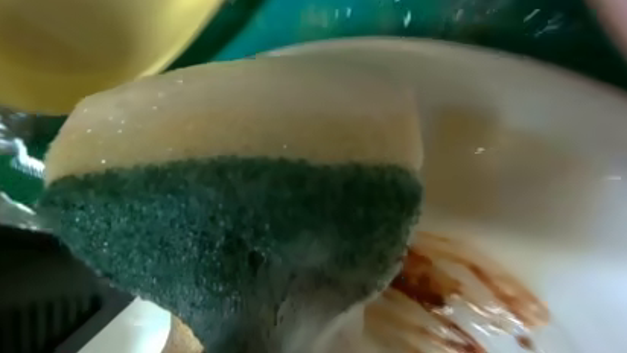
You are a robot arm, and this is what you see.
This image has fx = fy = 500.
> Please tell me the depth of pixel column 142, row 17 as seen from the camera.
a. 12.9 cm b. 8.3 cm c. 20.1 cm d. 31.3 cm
a
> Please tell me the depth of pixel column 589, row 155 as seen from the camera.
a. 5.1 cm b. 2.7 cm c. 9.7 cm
c
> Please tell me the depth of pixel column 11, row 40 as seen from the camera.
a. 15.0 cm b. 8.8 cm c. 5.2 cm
a
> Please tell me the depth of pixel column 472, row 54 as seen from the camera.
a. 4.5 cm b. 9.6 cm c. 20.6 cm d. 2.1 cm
b
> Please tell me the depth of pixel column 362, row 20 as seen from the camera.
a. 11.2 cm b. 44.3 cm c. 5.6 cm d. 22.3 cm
a
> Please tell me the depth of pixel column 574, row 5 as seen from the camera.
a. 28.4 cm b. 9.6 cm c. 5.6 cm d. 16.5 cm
b
